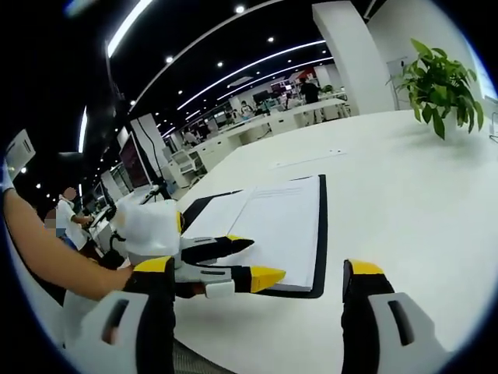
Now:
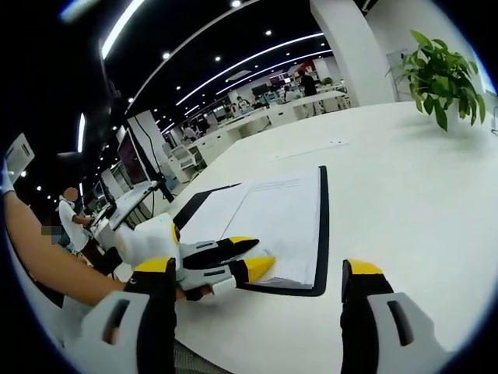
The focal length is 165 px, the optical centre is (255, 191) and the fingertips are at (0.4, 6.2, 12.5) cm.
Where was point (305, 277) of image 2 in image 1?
[304, 280]
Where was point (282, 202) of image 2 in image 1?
[282, 209]
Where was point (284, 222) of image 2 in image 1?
[284, 228]
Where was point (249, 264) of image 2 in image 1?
[254, 272]
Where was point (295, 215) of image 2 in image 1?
[294, 222]
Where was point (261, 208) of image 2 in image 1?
[262, 215]
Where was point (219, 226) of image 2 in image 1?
[219, 232]
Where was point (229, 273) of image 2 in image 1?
[229, 277]
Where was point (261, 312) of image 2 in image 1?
[261, 314]
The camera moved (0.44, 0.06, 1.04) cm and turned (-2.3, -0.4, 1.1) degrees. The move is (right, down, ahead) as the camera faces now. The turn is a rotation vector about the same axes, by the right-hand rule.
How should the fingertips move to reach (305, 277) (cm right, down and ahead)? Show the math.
Same point in image 1: (304, 280)
Lens distortion: too large to triangulate
Estimated depth ≈ 17.6 cm
Right of the camera ≈ 6.2 cm
Down from the camera ≈ 10.6 cm
From the fingertips = (right, down, depth) − fingertips = (6.2, 10.6, 17.6) − (0.4, 6.2, 12.5) = (5.8, 4.4, 5.1) cm
Between the fingers? no
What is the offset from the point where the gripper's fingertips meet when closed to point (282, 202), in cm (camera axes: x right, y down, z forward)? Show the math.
Same point in image 1: (282, 209)
Lens distortion: small
Corrected for the turn = (282, 209) rotated by (2.3, 0.4, -1.1) degrees = (283, 202)
Disparity in x = 283 − 282 = 1 px, too small to triangulate
Estimated depth ≈ 33.1 cm
Right of the camera = (x − centre x) × depth ÷ focal length = (282 − 255) × 33.1 ÷ 165 = 5.4 cm
Down from the camera = (y − centre y) × depth ÷ focal length = (202 − 191) × 33.1 ÷ 165 = 2.2 cm
From the fingertips = (right, down, depth) − fingertips = (5.4, 2.2, 33.1) − (0.4, 6.2, 12.5) = (5.0, -4.0, 20.6) cm
Between the fingers? no
